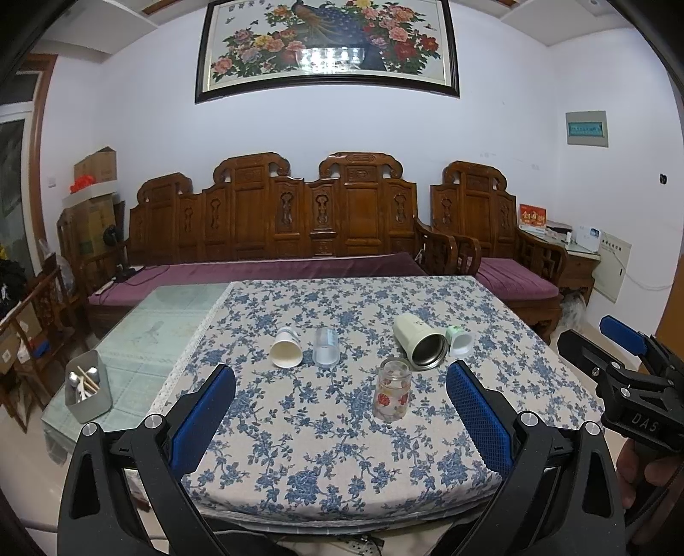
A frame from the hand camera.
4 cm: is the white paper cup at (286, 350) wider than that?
yes
